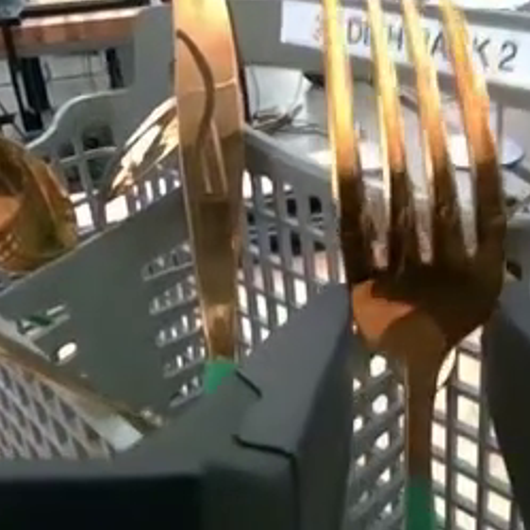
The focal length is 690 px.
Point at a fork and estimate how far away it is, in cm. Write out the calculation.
Location: (422, 294)
Endpoints: (346, 283), (503, 265)
Apparent size = sqrt((503 - 346)^2 + (283 - 265)^2) = 158 px
True size: about 2.2 cm
Depth = focal length * true size / apparent size = 690 * 2.2 / 158 = 9.6 cm
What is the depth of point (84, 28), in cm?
154.6
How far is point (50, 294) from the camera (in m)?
0.229
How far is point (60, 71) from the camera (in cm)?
314.6
